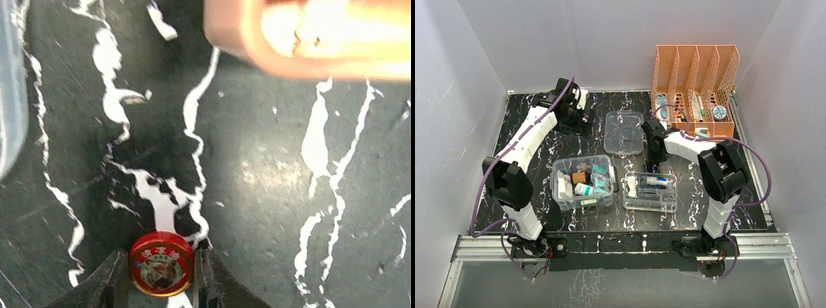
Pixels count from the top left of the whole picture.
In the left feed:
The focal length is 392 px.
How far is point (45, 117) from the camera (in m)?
0.130
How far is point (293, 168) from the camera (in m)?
0.138
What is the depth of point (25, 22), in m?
0.118
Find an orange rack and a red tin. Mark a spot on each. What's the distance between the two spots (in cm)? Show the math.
Orange rack: at (343, 21), depth ≈ 11.7 cm
Red tin: at (162, 264), depth ≈ 14.4 cm
Gap across the image ≈ 9.6 cm
Depth gap = 14.4 − 11.7 = 2.7 cm
Total distance = √(gap across the image² + depth gap²) = √(9.6² + 2.7²) = 10.0 cm
